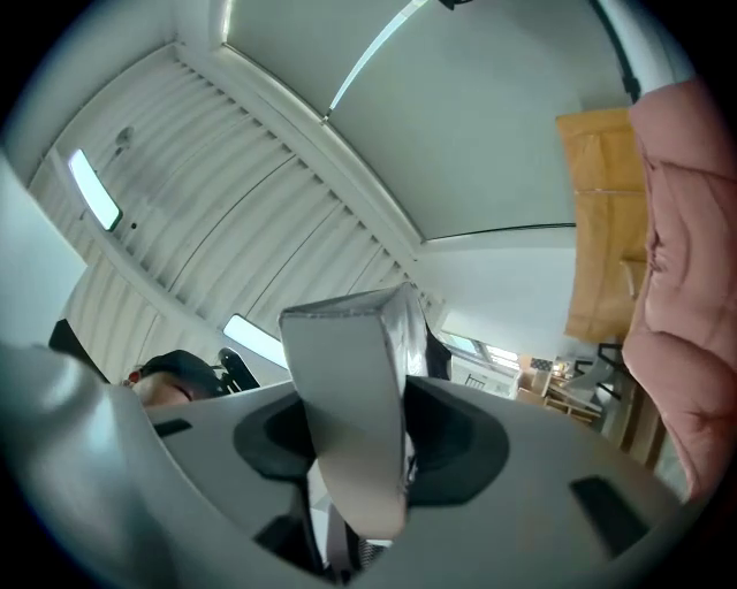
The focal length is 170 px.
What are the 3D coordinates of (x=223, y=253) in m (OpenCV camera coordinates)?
(-1.116, -0.296, 1.091)

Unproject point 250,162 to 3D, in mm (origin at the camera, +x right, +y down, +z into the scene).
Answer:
(-934, -1015, 1017)

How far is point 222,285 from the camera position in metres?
1.133

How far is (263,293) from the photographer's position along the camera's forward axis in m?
1.285

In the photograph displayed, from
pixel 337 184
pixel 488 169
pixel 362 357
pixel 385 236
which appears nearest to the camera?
pixel 362 357

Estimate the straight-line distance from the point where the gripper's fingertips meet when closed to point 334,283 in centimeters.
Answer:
147.1

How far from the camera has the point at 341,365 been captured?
0.072 meters

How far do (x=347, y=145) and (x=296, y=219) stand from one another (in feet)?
2.764

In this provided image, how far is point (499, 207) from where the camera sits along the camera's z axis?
121.3 cm

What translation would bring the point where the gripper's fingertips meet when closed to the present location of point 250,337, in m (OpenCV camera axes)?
(-1.168, 0.394, 1.387)

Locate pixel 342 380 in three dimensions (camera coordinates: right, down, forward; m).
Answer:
(-0.012, 0.039, 0.072)

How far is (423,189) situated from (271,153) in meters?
1.371

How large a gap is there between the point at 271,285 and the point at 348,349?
4.806 ft

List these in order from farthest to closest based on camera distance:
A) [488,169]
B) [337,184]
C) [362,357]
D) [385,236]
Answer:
[385,236]
[337,184]
[488,169]
[362,357]

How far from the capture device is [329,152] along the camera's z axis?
49.32 inches

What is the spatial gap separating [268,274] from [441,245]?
5.759 feet

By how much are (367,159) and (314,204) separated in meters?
0.736

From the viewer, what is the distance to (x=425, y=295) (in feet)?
6.738

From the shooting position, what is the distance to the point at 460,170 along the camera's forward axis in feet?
3.845

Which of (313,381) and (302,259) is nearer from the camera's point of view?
(313,381)

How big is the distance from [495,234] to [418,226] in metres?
0.824

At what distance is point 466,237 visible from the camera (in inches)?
66.79

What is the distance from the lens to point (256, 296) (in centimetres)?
126.6

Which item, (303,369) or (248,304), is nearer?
(303,369)

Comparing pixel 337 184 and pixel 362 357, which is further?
pixel 337 184

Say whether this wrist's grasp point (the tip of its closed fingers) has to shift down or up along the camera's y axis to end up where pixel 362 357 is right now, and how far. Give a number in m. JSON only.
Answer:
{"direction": "up", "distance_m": 0.026}

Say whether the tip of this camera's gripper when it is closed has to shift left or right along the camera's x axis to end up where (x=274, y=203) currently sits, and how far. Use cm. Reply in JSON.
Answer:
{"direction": "left", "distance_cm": 73.9}
